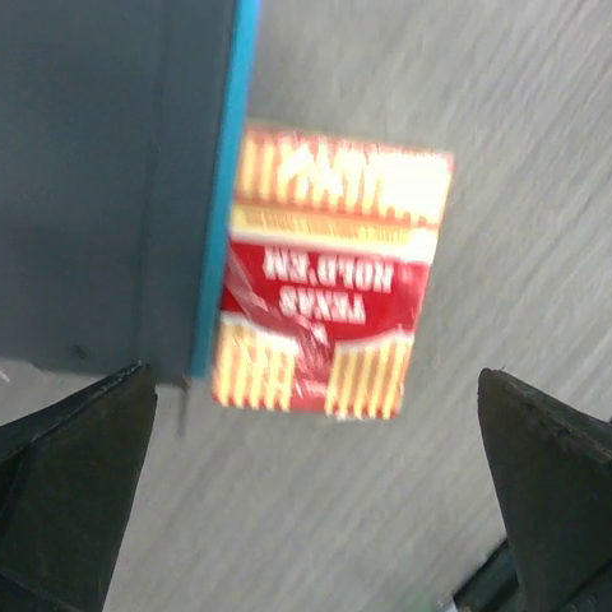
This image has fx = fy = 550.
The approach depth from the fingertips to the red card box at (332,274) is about 0.04 m.
